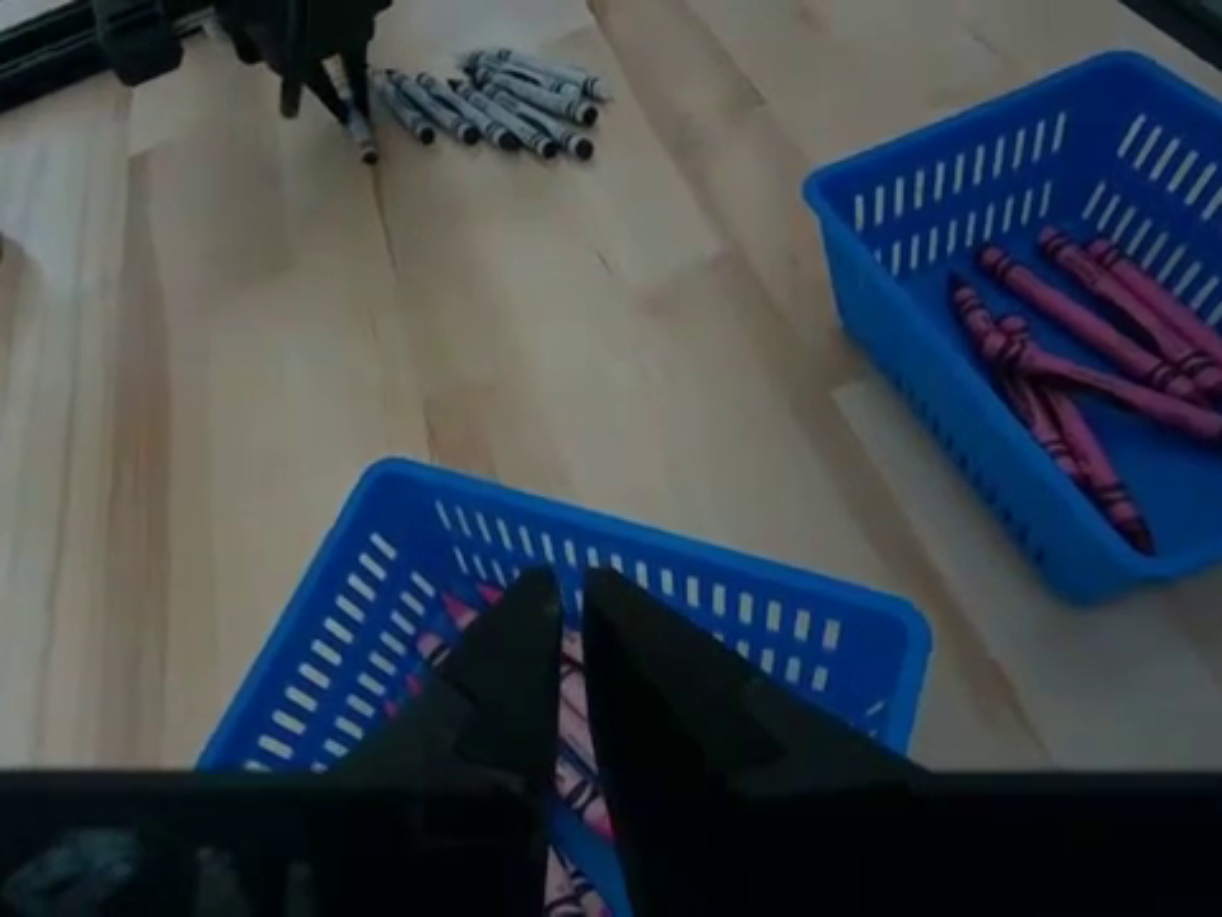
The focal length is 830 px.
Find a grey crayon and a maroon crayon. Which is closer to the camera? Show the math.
Grey crayon: pixel (535, 138), depth ≈ 38.7 cm
Maroon crayon: pixel (1141, 365), depth ≈ 25.0 cm
Comparison: 25.0 < 38.7
Answer: maroon crayon
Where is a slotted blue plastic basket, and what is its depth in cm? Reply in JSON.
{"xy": [1106, 151], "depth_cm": 26.9}
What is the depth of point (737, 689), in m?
0.071
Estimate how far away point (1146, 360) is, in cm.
25.0
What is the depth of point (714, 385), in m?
0.297
